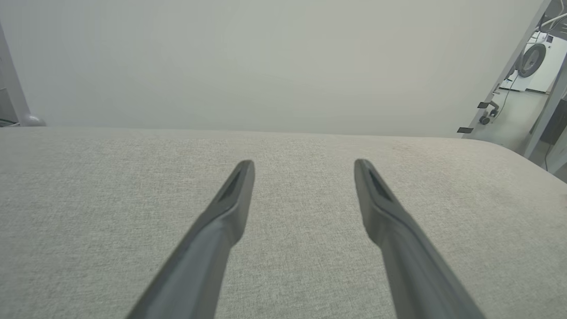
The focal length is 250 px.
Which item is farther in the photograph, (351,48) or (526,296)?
(351,48)

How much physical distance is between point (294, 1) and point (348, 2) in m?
0.117

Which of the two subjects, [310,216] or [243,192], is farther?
[310,216]

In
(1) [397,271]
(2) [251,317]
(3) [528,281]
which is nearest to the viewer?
(1) [397,271]

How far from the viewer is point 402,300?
6.2 cm

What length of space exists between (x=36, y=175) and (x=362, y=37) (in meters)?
0.603

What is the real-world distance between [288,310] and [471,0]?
2.465 ft

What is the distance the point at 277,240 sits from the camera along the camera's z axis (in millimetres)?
225

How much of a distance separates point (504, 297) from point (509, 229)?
0.115 meters

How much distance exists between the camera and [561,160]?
2.956 ft

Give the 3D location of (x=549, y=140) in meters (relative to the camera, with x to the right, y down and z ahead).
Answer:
(1.183, -0.084, 1.032)

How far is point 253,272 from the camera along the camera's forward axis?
0.198 metres

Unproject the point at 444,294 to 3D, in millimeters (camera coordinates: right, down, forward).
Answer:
(36, 30, 55)

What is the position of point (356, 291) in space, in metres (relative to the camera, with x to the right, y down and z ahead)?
(0.057, 0.104, 0.199)

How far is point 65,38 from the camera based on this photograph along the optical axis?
462mm

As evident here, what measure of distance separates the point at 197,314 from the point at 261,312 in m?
0.135

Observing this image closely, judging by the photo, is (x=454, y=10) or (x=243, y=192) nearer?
(x=243, y=192)

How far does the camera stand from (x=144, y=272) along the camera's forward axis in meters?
0.186

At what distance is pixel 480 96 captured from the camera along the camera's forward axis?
73.4 cm

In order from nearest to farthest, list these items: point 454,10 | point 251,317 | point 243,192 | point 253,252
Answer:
point 243,192 → point 251,317 → point 253,252 → point 454,10

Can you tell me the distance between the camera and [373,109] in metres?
0.683

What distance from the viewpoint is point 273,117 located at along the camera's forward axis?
0.641 meters

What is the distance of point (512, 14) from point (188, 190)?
33.98 inches
